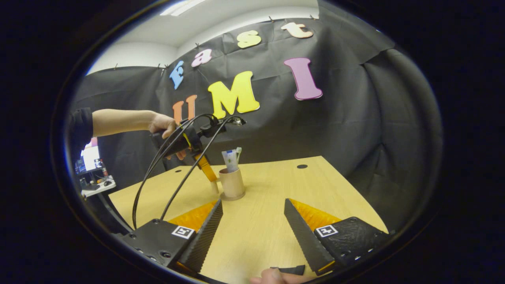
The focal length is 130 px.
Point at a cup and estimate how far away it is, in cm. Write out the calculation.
Location: (232, 182)
Opposite edges: (221, 185), (243, 183)
Size in the image = √((243 − 221)² + (185 − 183)²) = 22 px
Physical size ≈ 7.1 cm
Distance = focal length × physical size / size in the image = 130 × 7.1 / 22 = 42.0 cm
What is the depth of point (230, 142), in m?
0.794
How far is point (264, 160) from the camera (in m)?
0.756
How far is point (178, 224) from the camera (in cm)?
7.5
